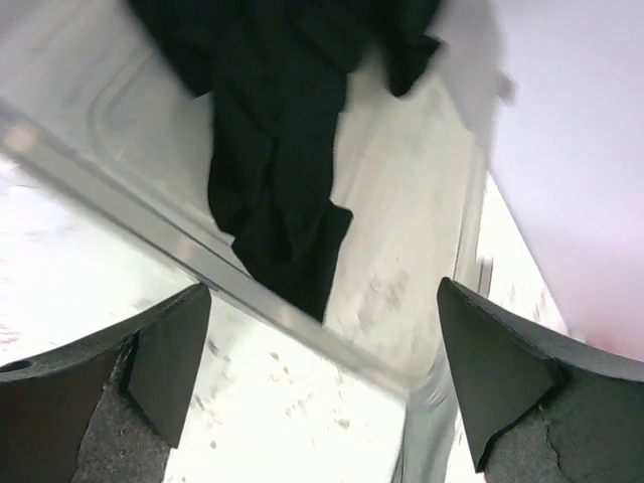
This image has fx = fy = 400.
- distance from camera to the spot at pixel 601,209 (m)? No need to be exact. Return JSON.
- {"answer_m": 0.53}
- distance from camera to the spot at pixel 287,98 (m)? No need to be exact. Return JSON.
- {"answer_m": 0.33}
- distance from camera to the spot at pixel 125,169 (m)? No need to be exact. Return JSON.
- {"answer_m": 0.30}
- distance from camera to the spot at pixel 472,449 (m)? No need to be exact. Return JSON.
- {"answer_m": 0.12}
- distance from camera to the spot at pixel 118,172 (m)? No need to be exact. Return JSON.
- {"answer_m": 0.30}
